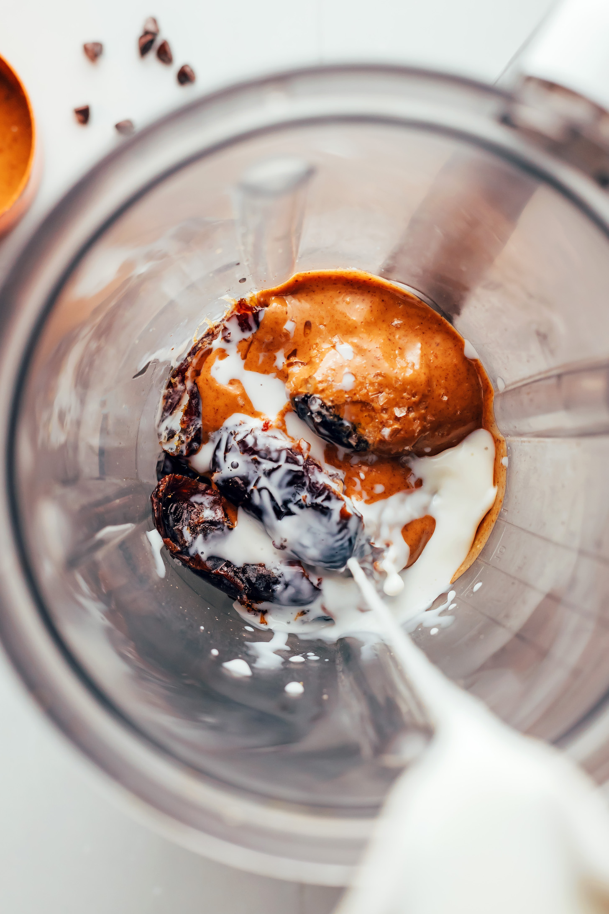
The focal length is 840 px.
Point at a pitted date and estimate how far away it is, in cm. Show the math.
Location: (207, 527)
Endpoints: (154, 490), (302, 605)
Size in pixels = sqrt((302 - 154)**2 + (605 - 490)**2) = 187 px
Physical size ~ 4.2 cm
Distance = focal length * physical size / size in pixels = 840 * 4.2 / 187 = 18.9 cm
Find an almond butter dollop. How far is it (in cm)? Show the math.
Location: (370, 359)
Endpoints: (258, 293), (481, 423)
Size in pixels = sqrt((481 - 258)**2 + (423 - 293)**2) = 258 px
Physical size ~ 6.0 cm
Distance = focal length * physical size / size in pixels = 840 * 6.0 / 258 = 19.5 cm
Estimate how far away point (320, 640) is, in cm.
19.4
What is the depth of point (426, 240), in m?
0.185
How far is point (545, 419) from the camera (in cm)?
18.6
